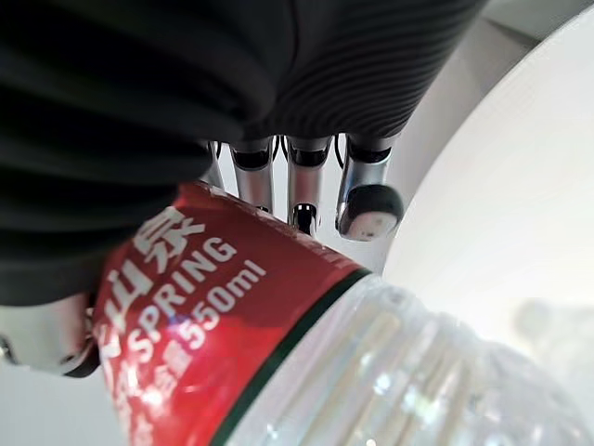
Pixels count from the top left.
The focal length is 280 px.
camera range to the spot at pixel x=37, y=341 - 71mm
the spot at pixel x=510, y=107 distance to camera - 351mm
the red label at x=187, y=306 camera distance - 65mm
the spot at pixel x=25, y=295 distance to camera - 61mm
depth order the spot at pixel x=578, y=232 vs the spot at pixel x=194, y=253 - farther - the spot at pixel x=578, y=232
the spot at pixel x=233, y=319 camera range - 61mm
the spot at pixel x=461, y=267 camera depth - 330mm
